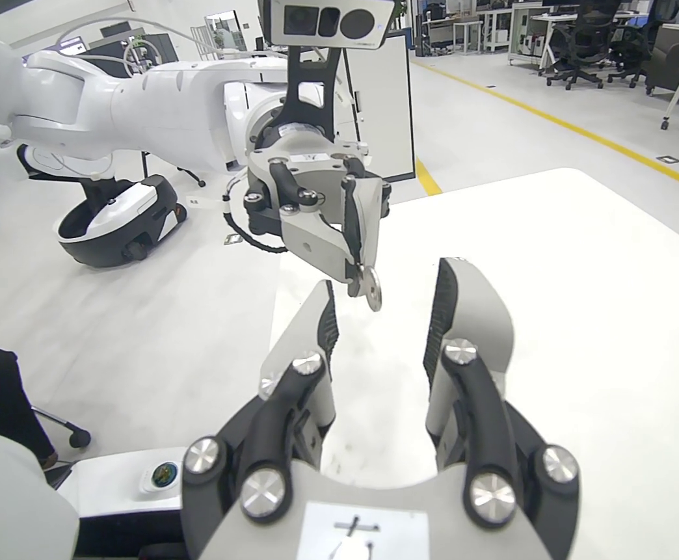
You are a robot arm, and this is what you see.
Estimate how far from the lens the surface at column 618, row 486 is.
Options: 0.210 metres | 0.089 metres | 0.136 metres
0.210 metres
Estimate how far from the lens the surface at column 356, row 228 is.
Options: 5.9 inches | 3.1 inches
5.9 inches
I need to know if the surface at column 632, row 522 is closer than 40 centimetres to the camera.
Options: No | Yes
Yes
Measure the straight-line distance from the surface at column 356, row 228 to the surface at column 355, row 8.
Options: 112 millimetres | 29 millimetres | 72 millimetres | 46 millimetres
112 millimetres
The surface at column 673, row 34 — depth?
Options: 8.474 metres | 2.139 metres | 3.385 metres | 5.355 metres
2.139 metres
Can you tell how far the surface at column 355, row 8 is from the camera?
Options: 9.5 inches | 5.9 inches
5.9 inches
